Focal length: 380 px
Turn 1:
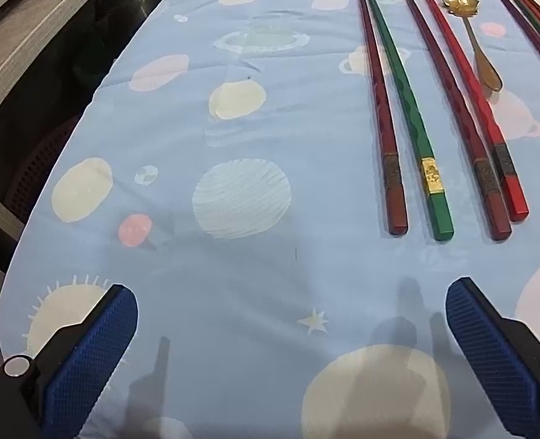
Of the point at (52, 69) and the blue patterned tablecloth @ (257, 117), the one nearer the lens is the blue patterned tablecloth @ (257, 117).
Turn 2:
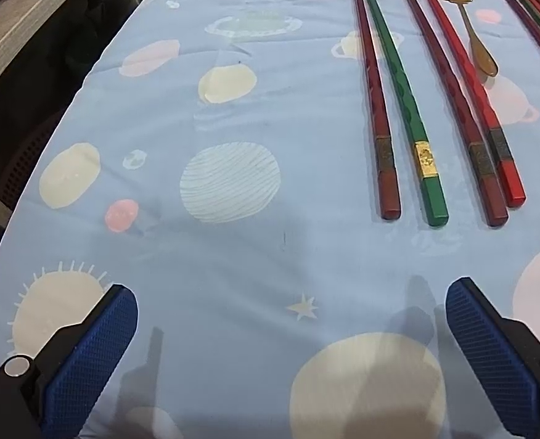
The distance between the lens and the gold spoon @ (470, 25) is 20 cm.
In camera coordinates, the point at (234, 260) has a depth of 15 cm.
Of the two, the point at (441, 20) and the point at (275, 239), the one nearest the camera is the point at (275, 239).
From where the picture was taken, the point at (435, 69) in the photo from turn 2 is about 18 cm away.
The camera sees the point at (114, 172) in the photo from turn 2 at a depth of 19 cm.
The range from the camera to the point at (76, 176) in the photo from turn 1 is 22 cm.
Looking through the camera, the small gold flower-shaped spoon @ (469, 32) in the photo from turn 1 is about 21 cm away.
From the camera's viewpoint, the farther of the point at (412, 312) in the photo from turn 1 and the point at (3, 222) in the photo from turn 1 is the point at (3, 222) in the photo from turn 1.
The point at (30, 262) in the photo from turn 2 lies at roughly 18 cm from the camera.
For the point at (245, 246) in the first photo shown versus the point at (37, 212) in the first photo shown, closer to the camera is the point at (245, 246) in the first photo shown.
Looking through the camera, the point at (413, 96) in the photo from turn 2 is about 18 cm away.
